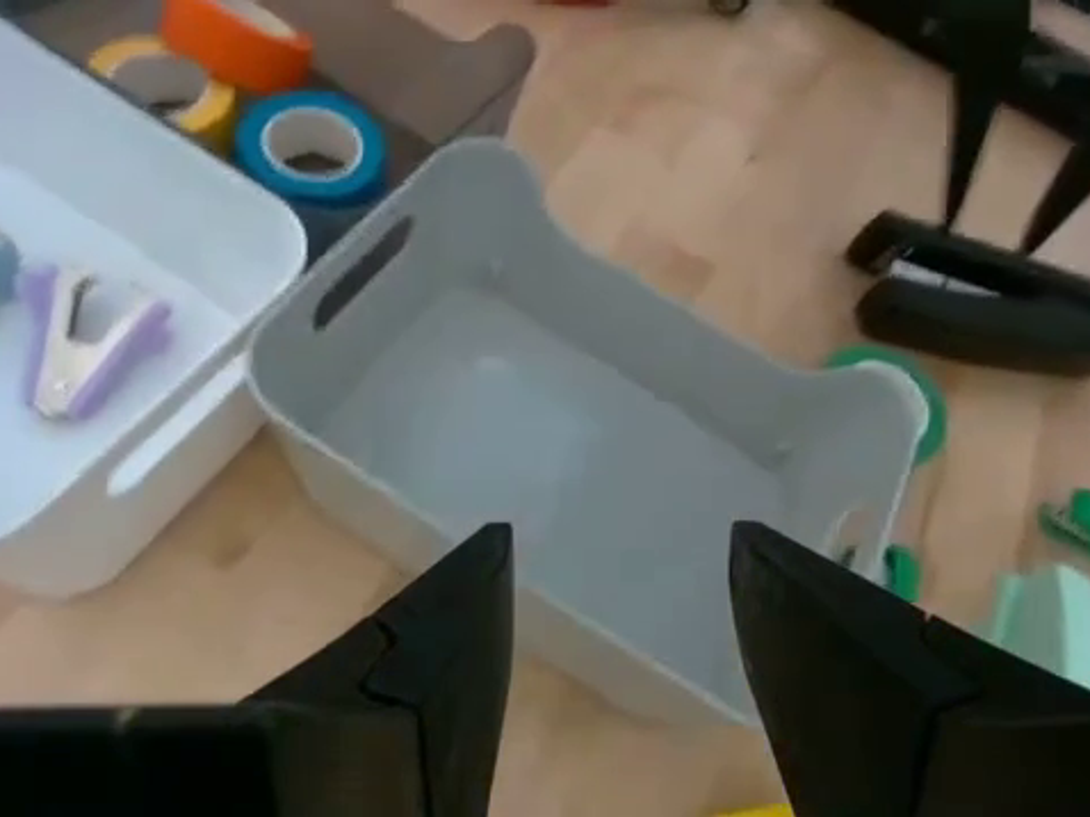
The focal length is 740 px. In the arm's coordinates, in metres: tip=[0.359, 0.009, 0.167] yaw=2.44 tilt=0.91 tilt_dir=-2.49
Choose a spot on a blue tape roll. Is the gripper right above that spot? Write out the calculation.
Blue tape roll: at (304, 122)
Spot straight below the gripper: (450, 720)
Offset right in the picture ≈ -0.087 m
Offset up in the picture ≈ 0.241 m
Picture right, in the arm's axes = (cos(yaw), sin(yaw)) = (cos(2.44), sin(2.44)) = (-0.764, 0.645)
Picture up, in the arm's axes = (-sin(yaw), cos(yaw)) = (-0.645, -0.764)
Move = offset right · picture right + offset up · picture up = -0.087 · (-0.764, 0.645) + 0.241 · (-0.645, -0.764) = (-0.089, -0.240) m
Target = tip + move = (0.359, 0.009) + (-0.089, -0.240) = (0.270, -0.231) m
Length of the move = √((-0.089)² + (-0.240)²) = 0.256 m
Lined up (within 0.02 m)? 0.256 ≥ 0.02, so no
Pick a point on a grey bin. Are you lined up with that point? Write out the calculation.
Grey bin: at (491, 386)
Spot straight below the gripper: (450, 720)
Offset right in the picture ≈ 0.007 m
Offset up in the picture ≈ 0.133 m
Picture right, in the arm's axes = (cos(yaw), sin(yaw)) = (cos(2.44), sin(2.44)) = (-0.764, 0.645)
Picture up, in the arm's axes = (-sin(yaw), cos(yaw)) = (-0.645, -0.764)
Move = offset right · picture right + offset up · picture up = 0.007 · (-0.764, 0.645) + 0.133 · (-0.645, -0.764) = (-0.091, -0.097) m
Target = tip + move = (0.359, 0.009) + (-0.091, -0.097) = (0.268, -0.088) m
Length of the move = √((-0.091)² + (-0.097)²) = 0.133 m
Lined up (within 0.02 m)? 0.133 ≥ 0.02, so no
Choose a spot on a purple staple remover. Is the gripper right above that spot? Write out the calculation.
Purple staple remover: at (80, 368)
Spot straight below the gripper: (450, 720)
Offset right in the picture ≈ -0.143 m
Offset up in the picture ≈ 0.108 m
Picture right, in the arm's axes = (cos(yaw), sin(yaw)) = (cos(2.44), sin(2.44)) = (-0.764, 0.645)
Picture up, in the arm's axes = (-sin(yaw), cos(yaw)) = (-0.645, -0.764)
Move = offset right · picture right + offset up · picture up = -0.143 · (-0.764, 0.645) + 0.108 · (-0.645, -0.764) = (0.040, -0.175) m
Target = tip + move = (0.359, 0.009) + (0.040, -0.175) = (0.399, -0.166) m
Length of the move = √(0.040² + (-0.175)²) = 0.180 m
Lined up (within 0.02 m)? 0.180 ≥ 0.02, so no
